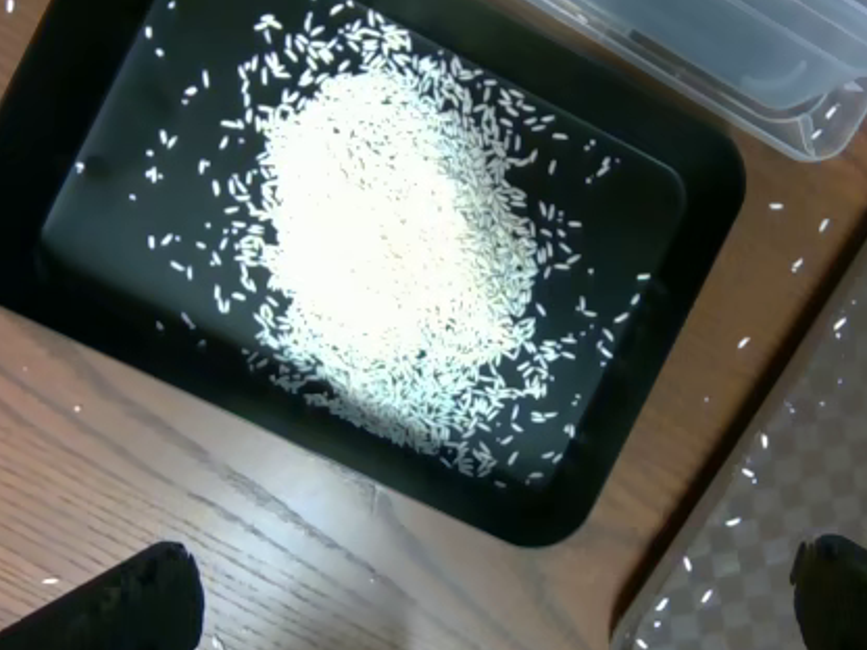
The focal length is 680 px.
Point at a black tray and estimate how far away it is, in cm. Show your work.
Position in the image: (51, 255)
Endpoints: (30, 50), (671, 349)
Apparent size = √((671 - 30)² + (349 - 50)²) = 707 px
Actual size ≈ 27.6 cm
Distance = focal length × actual size / apparent size = 680 × 27.6 / 707 = 26.5 cm
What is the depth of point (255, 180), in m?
0.293
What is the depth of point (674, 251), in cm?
30.6
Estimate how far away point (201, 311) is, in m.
0.294
